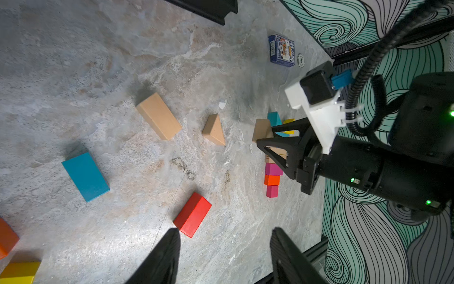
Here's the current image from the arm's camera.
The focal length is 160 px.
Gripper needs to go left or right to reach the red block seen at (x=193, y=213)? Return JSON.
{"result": "left"}

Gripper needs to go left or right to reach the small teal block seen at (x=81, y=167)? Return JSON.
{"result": "left"}

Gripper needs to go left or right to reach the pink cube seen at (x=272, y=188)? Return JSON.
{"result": "right"}

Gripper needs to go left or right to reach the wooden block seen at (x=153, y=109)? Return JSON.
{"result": "left"}

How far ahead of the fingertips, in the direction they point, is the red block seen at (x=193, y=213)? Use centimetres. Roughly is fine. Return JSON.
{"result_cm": 12}

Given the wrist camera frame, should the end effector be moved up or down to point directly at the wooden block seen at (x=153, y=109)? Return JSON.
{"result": "up"}

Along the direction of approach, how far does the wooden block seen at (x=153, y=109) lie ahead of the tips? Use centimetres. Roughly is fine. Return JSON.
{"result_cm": 15}

